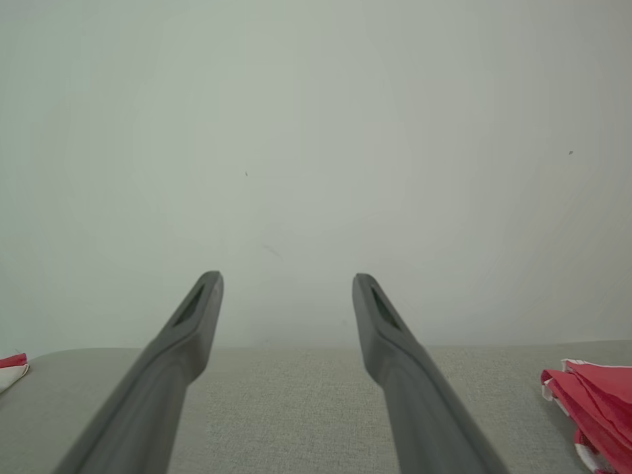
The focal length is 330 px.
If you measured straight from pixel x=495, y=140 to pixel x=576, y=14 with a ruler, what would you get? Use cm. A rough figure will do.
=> 21 cm
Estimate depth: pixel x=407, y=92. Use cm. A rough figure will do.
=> 56 cm
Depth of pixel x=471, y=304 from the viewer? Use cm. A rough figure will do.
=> 64 cm
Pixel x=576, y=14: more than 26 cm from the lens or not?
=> Yes
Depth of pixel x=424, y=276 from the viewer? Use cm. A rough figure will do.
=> 64 cm
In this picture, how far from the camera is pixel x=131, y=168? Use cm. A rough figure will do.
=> 69 cm
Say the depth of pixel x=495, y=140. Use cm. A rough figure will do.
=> 56 cm
